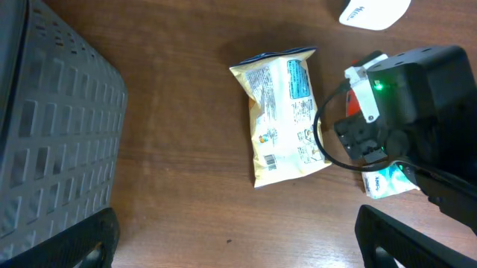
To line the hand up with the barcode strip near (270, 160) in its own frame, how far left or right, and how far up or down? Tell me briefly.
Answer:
Move 49 mm to the right and 135 mm down.
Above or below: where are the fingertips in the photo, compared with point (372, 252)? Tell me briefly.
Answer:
The fingertips appear above point (372, 252) in the photo.
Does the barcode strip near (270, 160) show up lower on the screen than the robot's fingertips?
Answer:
No.
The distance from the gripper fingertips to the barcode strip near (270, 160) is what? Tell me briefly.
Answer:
It's 297 mm.
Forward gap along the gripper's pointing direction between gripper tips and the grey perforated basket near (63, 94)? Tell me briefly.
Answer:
About 137 mm, forward only.
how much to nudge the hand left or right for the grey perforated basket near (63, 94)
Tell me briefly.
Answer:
Something like 157 mm to the left.
